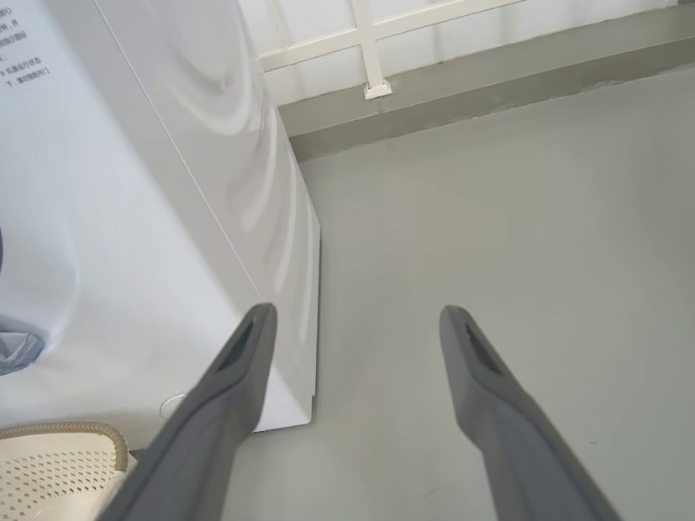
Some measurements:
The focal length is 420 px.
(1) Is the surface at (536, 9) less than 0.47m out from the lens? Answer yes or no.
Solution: No
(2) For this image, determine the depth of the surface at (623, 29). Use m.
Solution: 0.934
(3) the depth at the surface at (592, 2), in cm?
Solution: 96.3
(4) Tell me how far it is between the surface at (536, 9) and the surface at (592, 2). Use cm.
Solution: 14.0
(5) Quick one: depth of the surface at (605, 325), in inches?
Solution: 18.7
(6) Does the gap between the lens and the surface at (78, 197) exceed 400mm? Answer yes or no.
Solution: No
